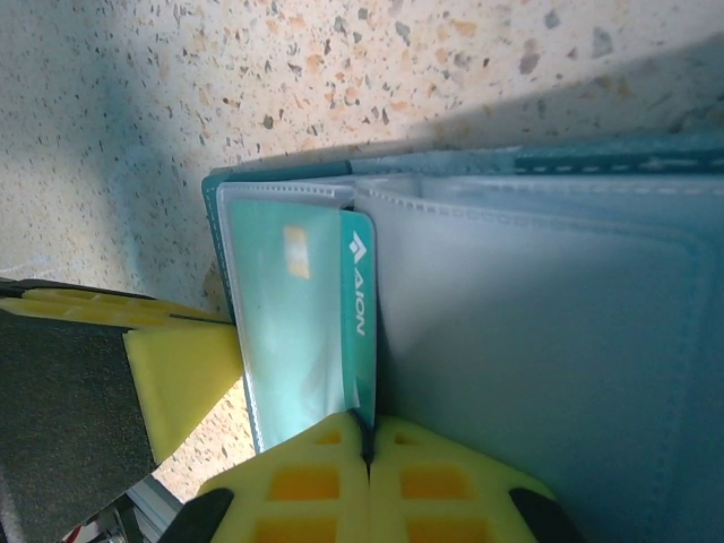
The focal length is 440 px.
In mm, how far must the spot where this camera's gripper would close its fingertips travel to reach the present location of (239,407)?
84

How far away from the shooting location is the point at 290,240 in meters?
0.095

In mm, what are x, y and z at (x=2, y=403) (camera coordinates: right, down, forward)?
(-79, 28, 95)

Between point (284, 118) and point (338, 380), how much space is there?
0.061 meters

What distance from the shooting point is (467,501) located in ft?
0.198

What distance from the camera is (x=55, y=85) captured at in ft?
0.602

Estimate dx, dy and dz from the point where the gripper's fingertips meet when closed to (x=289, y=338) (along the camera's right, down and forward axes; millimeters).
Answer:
(-19, -20, 13)

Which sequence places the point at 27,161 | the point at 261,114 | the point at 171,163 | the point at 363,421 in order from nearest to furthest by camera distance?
the point at 363,421 → the point at 261,114 → the point at 171,163 → the point at 27,161

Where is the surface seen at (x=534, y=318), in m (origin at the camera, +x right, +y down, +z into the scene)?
(0.024, 0.006, 0.063)

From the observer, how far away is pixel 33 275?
1.008 feet

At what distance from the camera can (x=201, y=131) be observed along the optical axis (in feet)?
0.411

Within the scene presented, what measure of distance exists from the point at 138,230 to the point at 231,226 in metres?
0.081

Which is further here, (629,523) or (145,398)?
(145,398)

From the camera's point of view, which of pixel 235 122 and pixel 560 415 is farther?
pixel 235 122

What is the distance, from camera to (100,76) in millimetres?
156

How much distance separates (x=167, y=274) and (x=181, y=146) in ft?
0.176

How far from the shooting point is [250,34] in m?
0.101

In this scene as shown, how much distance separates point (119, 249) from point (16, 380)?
0.105 metres

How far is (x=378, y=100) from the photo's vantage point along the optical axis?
0.278 ft

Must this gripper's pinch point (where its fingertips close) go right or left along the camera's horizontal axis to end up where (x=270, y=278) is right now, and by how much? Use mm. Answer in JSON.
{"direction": "left", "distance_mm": 23}

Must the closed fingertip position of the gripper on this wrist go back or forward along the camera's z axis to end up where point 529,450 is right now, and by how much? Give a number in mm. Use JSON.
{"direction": "back", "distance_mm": 23}

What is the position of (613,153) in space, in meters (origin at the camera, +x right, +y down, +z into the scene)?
(0.035, -0.017, 0.061)

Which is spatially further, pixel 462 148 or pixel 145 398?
pixel 145 398

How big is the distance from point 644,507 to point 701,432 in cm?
1.4

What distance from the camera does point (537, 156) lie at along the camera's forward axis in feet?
0.223

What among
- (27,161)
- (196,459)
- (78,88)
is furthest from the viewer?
(27,161)

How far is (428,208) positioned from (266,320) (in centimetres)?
5.9
